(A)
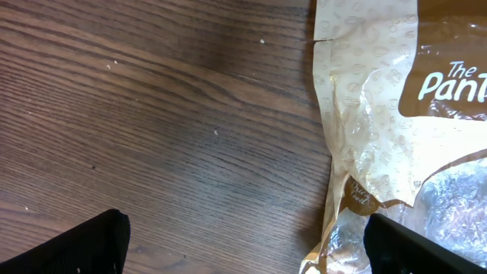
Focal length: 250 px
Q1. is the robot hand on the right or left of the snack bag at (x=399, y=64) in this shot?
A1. left

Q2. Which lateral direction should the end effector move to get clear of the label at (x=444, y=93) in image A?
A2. left

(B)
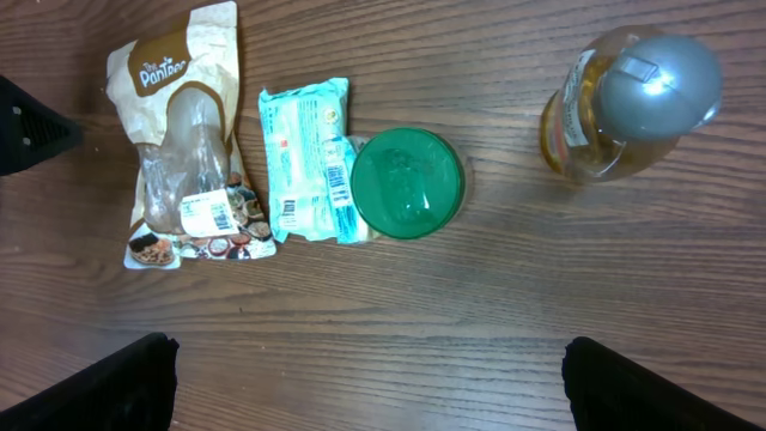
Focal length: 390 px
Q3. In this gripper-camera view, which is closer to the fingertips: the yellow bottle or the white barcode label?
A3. the yellow bottle

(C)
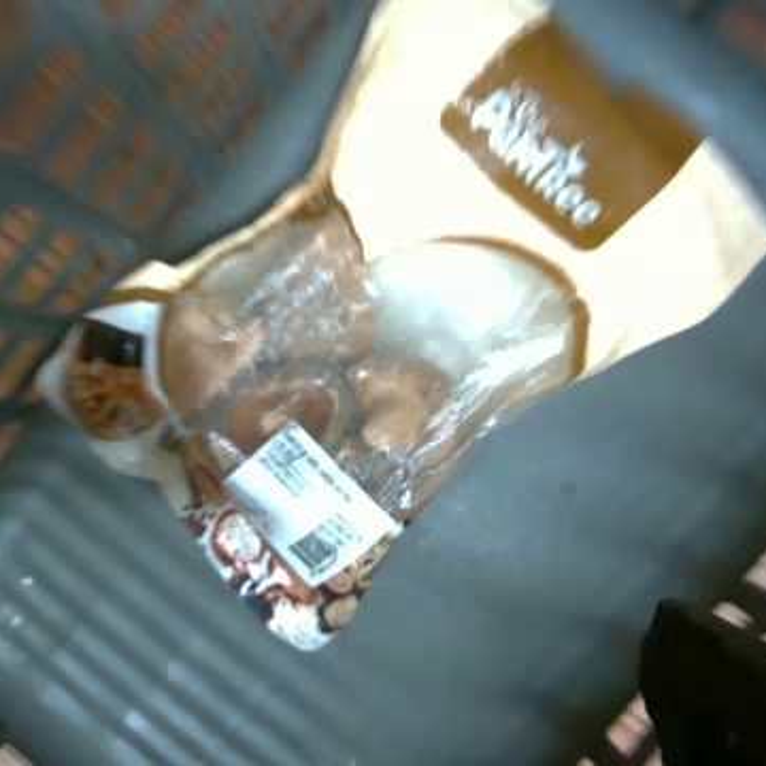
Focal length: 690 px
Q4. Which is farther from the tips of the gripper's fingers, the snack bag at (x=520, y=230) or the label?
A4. the snack bag

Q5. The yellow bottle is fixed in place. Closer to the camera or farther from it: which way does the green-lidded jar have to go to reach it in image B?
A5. closer

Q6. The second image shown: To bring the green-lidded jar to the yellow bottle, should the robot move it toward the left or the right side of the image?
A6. right

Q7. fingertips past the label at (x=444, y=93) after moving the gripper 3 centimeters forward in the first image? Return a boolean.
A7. false

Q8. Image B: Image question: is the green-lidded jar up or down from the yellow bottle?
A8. down

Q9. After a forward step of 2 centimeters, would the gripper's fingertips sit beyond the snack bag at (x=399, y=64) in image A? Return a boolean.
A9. false

